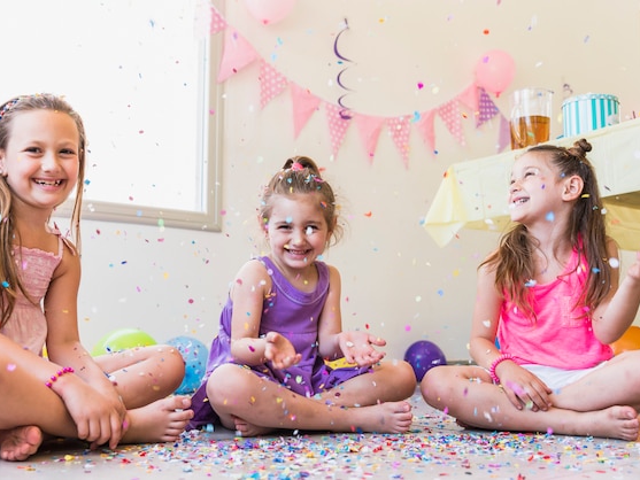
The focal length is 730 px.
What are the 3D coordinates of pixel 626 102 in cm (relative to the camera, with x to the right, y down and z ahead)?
(179, -80, 425)

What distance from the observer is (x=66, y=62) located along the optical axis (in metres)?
2.43

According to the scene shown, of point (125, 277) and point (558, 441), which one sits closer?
point (558, 441)

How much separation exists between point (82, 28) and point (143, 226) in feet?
2.30

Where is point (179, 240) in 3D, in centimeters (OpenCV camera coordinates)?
(-49, 0, 256)

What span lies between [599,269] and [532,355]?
23 cm

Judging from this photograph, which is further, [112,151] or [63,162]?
[112,151]

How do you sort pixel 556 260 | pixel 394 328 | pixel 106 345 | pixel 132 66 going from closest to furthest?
pixel 556 260, pixel 106 345, pixel 132 66, pixel 394 328

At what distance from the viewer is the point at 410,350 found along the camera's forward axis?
3038 millimetres

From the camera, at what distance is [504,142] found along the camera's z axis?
357 cm

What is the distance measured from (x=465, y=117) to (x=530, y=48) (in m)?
0.66

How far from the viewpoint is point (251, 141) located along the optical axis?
2747mm

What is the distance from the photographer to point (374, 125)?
10.1ft

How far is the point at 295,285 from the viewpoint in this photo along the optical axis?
1564 mm

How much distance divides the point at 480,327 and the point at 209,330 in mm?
1262

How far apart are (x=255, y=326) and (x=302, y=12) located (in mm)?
1830

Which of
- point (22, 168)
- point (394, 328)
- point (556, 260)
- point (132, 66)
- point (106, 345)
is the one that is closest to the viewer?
point (22, 168)

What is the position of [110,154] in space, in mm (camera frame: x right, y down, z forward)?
(-708, -290, 2463)

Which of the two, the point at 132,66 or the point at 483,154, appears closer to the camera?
the point at 132,66

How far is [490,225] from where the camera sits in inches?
92.3

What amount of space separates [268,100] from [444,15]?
1.11m

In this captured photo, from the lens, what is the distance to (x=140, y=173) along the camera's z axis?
253 cm

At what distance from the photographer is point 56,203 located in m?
1.31
